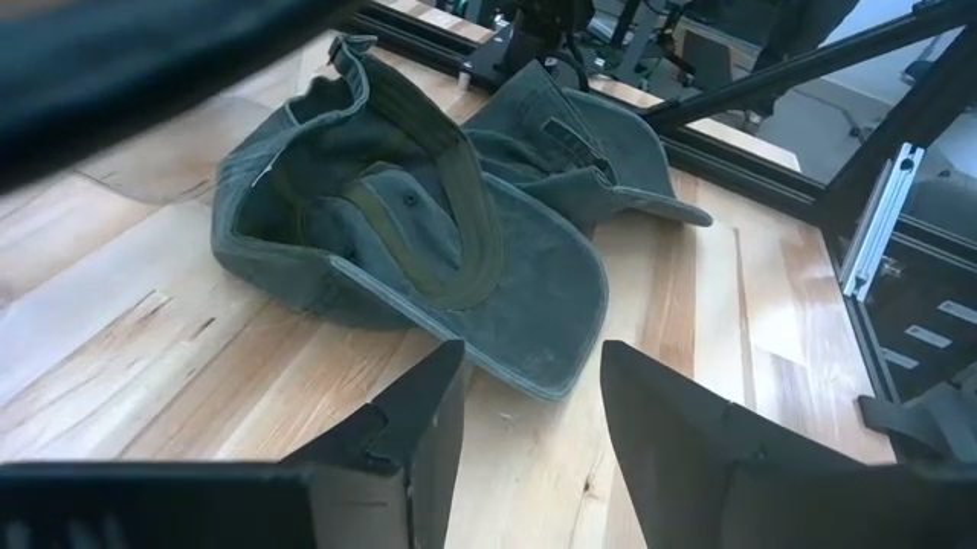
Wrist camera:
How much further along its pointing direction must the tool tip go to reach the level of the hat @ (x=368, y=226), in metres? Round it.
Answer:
Something like 0.20 metres.
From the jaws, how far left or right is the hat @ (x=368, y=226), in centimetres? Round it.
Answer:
Roughly 9 centimetres to the left.
